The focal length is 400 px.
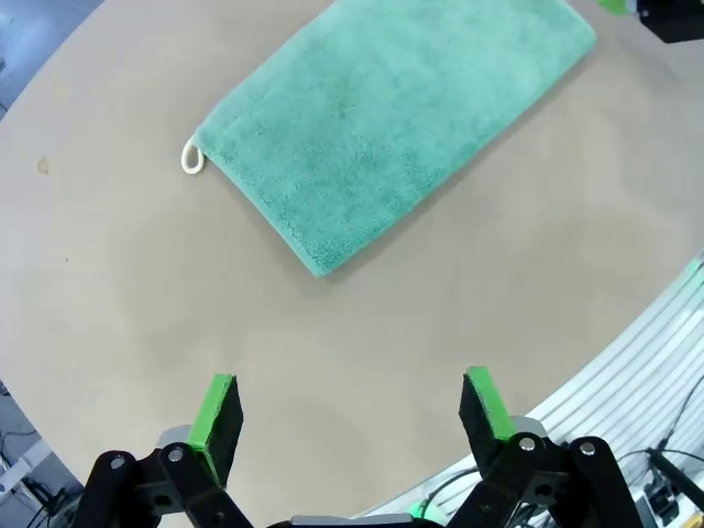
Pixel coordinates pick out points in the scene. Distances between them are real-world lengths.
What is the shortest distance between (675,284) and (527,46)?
0.45 meters

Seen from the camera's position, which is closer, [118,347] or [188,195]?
[188,195]

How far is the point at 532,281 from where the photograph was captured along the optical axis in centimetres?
33.5

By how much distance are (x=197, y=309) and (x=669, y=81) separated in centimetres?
54.7

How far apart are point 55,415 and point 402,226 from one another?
1.489ft

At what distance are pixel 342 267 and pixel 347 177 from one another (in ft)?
0.25

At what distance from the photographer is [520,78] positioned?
0.30m

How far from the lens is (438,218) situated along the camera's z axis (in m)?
0.33

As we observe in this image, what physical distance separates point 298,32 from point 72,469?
56.4 centimetres

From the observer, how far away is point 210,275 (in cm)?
33.7

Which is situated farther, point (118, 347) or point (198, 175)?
point (118, 347)

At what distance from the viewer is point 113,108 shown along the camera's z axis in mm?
311

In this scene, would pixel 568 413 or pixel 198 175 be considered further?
pixel 568 413

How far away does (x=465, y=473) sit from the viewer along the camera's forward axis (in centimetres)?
52.3

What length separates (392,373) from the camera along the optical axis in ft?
1.15

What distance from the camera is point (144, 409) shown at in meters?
0.36

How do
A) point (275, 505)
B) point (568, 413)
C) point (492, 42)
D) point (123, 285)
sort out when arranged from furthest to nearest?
point (568, 413), point (275, 505), point (123, 285), point (492, 42)

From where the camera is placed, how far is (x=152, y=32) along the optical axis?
29.8 centimetres

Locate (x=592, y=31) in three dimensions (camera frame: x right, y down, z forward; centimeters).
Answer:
(23.0, -22.8, 28.0)

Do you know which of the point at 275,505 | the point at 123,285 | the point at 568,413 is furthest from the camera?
the point at 568,413

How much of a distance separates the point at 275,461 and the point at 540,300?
0.30 metres

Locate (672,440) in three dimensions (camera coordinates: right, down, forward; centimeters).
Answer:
(61.5, 32.3, 52.7)

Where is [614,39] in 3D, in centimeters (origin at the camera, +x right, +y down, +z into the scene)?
(27.1, -23.8, 29.3)
